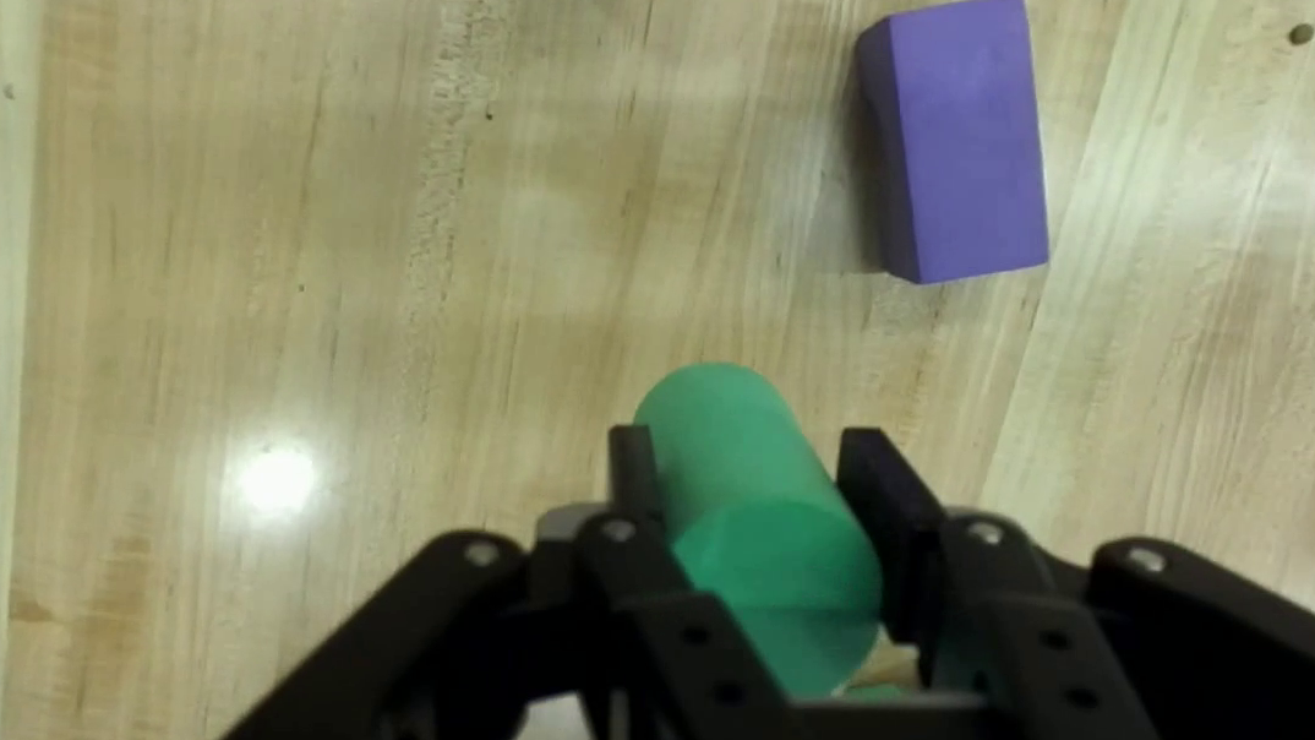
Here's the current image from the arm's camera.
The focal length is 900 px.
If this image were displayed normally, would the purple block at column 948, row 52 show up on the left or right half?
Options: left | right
right
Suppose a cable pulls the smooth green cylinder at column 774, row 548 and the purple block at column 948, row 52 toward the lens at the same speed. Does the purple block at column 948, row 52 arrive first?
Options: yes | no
no
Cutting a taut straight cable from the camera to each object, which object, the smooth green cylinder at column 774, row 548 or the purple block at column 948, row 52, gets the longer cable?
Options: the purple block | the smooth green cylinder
the purple block
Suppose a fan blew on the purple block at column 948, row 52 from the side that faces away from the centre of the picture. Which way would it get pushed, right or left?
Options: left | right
left
